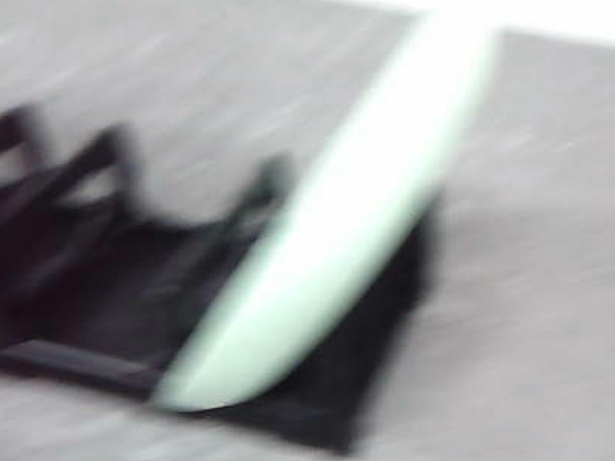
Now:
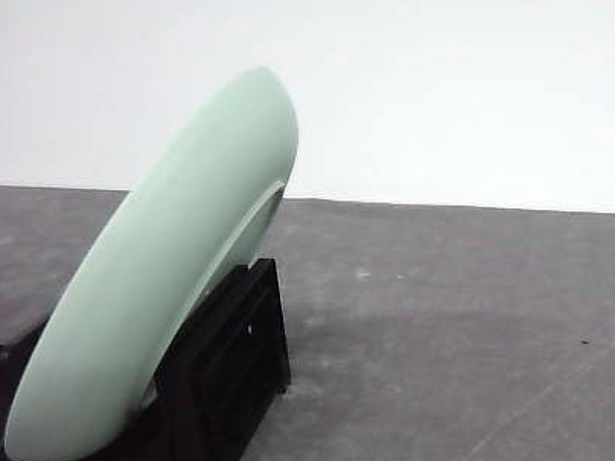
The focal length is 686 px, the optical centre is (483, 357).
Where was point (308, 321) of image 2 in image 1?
[454, 208]
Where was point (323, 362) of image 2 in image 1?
[465, 270]
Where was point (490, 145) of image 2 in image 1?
out of view
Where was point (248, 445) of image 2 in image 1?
[391, 369]
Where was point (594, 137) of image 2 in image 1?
out of view
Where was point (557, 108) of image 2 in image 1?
out of view
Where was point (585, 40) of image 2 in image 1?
out of view
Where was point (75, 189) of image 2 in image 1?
out of view
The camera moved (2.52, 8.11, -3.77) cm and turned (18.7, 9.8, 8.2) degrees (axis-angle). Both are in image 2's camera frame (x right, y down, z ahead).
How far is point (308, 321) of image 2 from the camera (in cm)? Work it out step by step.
Same point in image 1: (454, 208)
Lens distortion: small
Corrected for the turn = (454, 208) rotated by (-18.7, -9.8, -8.2) degrees = (330, 448)
Disparity in y = 448 - 321 = 127 px
Pixels from centre = 448 - 357 = 91 px
Depth = (focal length · move down - pixels from centre · move ahead) / disparity = (686 · 8.11 - 91 · (-3.77)) / 127 = (5563.46 - (-343.07)) / 127 = 5906.53 / 127 = 46.5 cm
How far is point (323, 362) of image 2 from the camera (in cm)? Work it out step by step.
Same point in image 1: (465, 270)
Lens distortion: small
Corrected for the turn = (465, 270) rotated by (-18.7, -9.8, -8.2) degrees = (348, 509)
Disparity in y = 509 - 362 = 147 px
Pixels from centre = 509 - 357 = 152 px
Depth = (focal length · move down - pixels from centre · move ahead) / disparity = (686 · 8.11 - 152 · (-3.77)) / 147 = (5563.46 - (-573.04)) / 147 = 6136.5 / 147 = 41.7 cm
